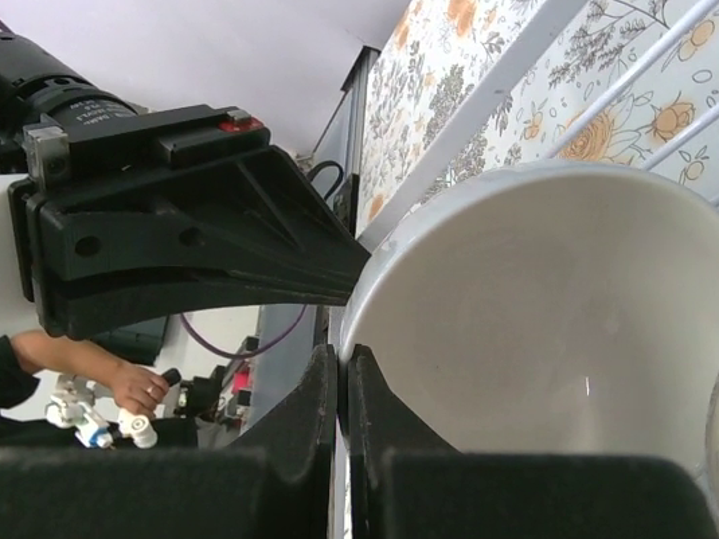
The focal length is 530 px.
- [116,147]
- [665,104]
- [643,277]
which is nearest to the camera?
[643,277]

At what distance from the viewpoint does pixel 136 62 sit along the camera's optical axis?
2.669 feet

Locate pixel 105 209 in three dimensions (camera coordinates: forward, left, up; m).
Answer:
(0.171, 0.083, 0.020)

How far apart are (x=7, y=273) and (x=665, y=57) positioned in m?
0.290

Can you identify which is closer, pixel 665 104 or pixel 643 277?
pixel 643 277

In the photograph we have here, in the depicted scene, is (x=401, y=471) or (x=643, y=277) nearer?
(x=401, y=471)

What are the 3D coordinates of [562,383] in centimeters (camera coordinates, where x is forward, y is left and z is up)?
(17.5, -6.8, -3.8)

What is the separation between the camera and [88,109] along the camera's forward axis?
0.206m

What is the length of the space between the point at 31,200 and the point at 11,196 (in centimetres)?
1.1

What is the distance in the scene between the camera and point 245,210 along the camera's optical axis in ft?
0.697

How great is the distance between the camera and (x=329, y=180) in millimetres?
747

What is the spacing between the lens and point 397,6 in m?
0.698

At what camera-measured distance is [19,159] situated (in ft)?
0.661

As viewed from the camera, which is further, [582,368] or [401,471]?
[582,368]

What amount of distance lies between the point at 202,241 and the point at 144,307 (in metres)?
0.035

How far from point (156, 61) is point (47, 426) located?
0.831m

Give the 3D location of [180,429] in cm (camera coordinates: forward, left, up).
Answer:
(120.6, 41.6, -37.2)

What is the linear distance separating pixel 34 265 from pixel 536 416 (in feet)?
0.578

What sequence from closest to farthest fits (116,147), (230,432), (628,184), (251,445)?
(251,445)
(628,184)
(116,147)
(230,432)

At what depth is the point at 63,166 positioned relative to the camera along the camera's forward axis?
0.541ft

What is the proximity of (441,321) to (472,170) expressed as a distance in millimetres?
259

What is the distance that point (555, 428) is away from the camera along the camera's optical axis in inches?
6.88

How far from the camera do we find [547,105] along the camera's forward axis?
0.326 m
